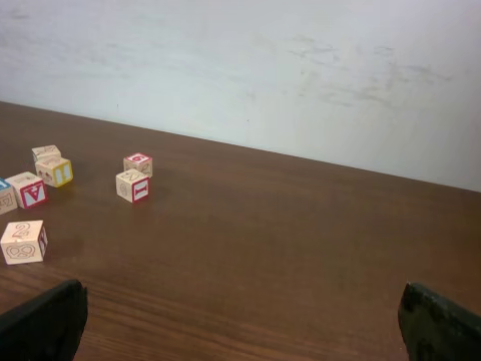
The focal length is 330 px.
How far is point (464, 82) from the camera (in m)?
0.522
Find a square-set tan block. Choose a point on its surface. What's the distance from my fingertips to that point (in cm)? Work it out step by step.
Where the fingertips would meet: at (240, 298), depth ≈ 9.5 cm
Square-set tan block: at (25, 241), depth ≈ 30.3 cm
Forward = object depth − fingertip depth = 30.3 − 9.5 = 20.8 cm
Right of the fingertips ≈ -20.3 cm
Down from the fingertips ≈ 2.3 cm
Total distance = √(forward² + right² + down²) = √(20.8² + (-20.3)² + 2.3²) = 29.2 cm
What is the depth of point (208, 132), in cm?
64.4
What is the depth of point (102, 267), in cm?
32.4
